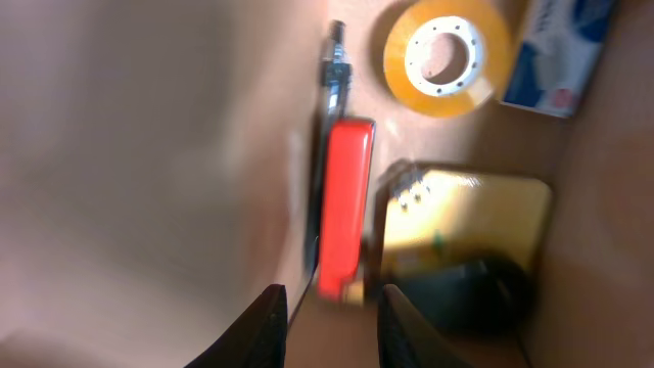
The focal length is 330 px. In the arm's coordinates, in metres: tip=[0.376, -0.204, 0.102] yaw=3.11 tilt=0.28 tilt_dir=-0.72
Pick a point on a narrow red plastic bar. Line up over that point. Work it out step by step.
Narrow red plastic bar: pixel (345, 204)
Going straight down, the gripper lands at: (360, 210)
Gap right in the image ≈ -0.007 m
Gap up in the image ≈ 0.003 m
Image right, in the arm's axes = (cos(yaw), sin(yaw)) = (cos(3.11), sin(3.11)) = (-1.000, 0.032)
Image up, in the arm's axes = (-sin(yaw), cos(yaw)) = (-0.032, -1.000)
Move = gap right × image right + gap up × image up = -0.007 × (-1.000, 0.032) + 0.003 × (-0.032, -1.000) = (0.007, -0.003) m
New position = tip + move = (0.376, -0.204) + (0.007, -0.003) = (0.383, -0.207) m
Length of the move = √(0.007² + (-0.003)²) = 0.008 m
Lined up to begin with (within 0.02 m)? 0.008 < 0.02, so yes
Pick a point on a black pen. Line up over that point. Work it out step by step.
Black pen: pixel (332, 71)
Going straight down, the gripper lands at: (360, 210)
Gap right in the image ≈ -0.022 m
Gap up in the image ≈ 0.068 m
Image right, in the arm's axes = (cos(yaw), sin(yaw)) = (cos(3.11), sin(3.11)) = (-1.000, 0.032)
Image up, in the arm's axes = (-sin(yaw), cos(yaw)) = (-0.032, -1.000)
Move = gap right × image right + gap up × image up = -0.022 × (-1.000, 0.032) + 0.068 × (-0.032, -1.000) = (0.020, -0.069) m
New position = tip + move = (0.376, -0.204) + (0.020, -0.069) = (0.396, -0.273) m
Length of the move = √(0.020² + (-0.069)²) = 0.072 m
Lined up to begin with (within 0.02 m)? 0.072 ≥ 0.02, so no
